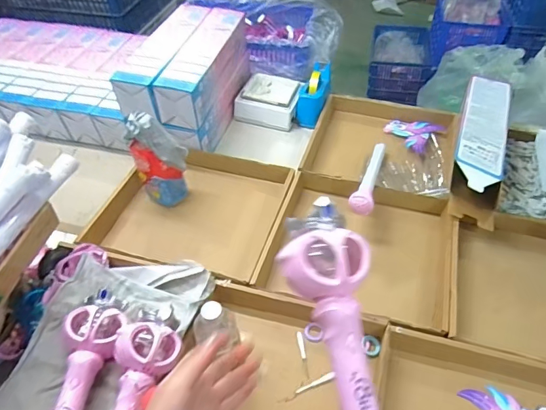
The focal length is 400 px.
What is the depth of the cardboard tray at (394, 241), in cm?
89.1
